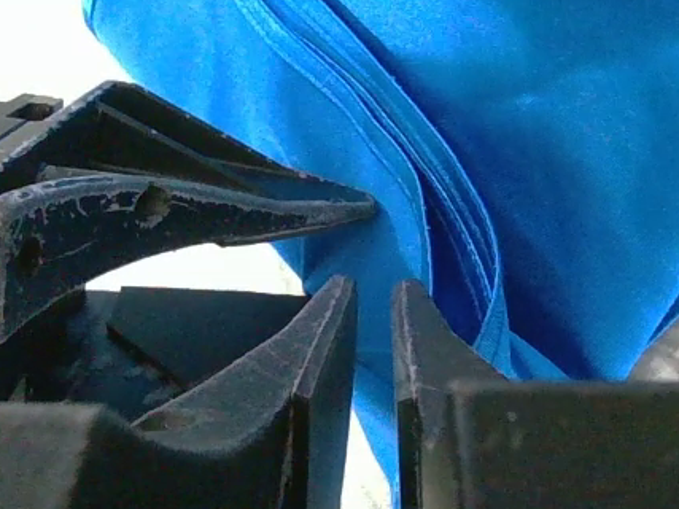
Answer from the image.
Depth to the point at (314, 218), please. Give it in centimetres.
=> 18.1 centimetres
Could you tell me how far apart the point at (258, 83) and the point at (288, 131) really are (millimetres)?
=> 21 millimetres
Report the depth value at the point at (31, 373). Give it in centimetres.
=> 17.2 centimetres
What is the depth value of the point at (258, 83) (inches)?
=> 8.7 inches
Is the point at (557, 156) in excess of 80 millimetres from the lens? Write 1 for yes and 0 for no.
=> 1
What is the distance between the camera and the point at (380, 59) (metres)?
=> 0.186 metres
